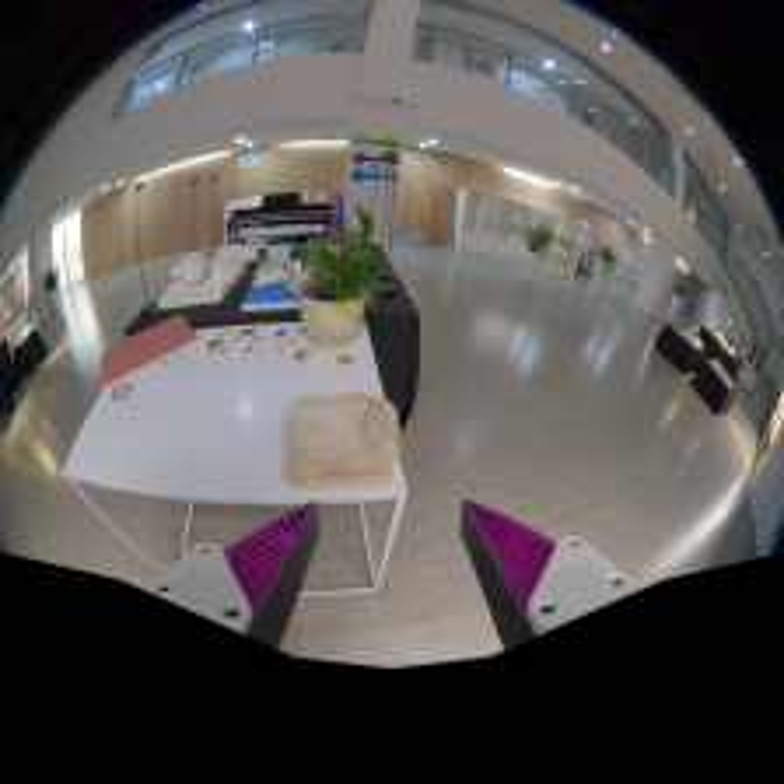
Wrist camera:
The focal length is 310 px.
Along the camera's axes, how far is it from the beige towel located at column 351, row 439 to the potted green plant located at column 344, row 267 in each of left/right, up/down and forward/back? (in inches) Left: 1.6in, up: 15.0in, forward: 5.2in.
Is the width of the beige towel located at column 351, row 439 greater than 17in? No.
